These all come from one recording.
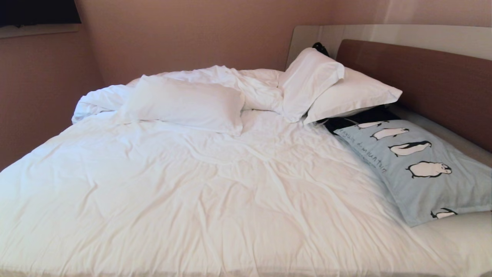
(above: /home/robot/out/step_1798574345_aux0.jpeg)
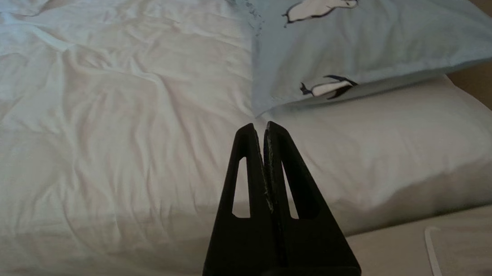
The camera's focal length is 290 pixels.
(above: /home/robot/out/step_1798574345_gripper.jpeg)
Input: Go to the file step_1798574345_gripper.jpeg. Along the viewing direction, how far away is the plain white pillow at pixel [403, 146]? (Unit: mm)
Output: Approximately 449 mm.
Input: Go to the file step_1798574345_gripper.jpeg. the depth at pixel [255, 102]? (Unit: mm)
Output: Somewhere near 407 mm.
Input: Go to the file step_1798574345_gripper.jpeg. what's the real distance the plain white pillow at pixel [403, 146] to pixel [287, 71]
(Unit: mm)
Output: Roughly 218 mm in a straight line.
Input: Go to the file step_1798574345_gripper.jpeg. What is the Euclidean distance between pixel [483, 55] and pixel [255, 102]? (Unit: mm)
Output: Straight line: 323 mm.
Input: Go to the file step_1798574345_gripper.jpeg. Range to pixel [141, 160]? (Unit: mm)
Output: 416 mm.
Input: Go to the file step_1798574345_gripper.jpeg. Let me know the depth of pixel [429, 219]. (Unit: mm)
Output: I'd say 414 mm.
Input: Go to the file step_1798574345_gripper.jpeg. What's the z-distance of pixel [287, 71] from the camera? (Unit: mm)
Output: 408 mm, roughly.
